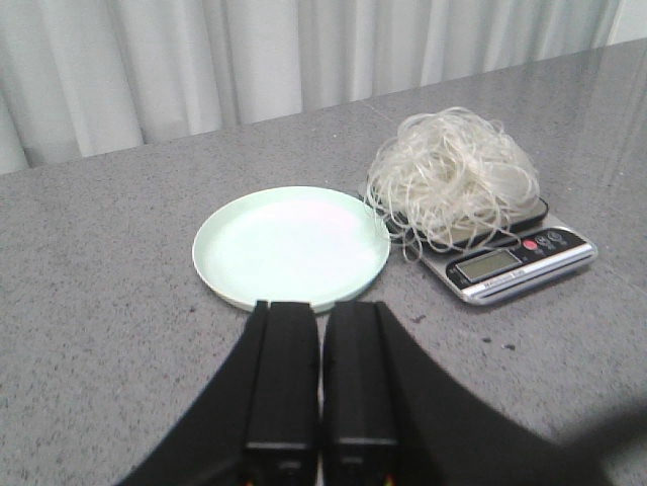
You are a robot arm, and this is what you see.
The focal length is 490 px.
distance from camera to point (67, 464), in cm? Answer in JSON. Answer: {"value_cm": 31.5}
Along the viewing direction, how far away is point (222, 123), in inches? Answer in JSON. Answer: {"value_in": 29.2}
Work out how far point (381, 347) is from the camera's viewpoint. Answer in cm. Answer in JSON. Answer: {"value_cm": 9.8}
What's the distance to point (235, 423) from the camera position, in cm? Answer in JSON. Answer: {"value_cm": 7.3}
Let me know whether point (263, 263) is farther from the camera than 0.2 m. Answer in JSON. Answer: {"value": true}
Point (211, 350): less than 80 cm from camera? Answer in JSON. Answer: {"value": true}
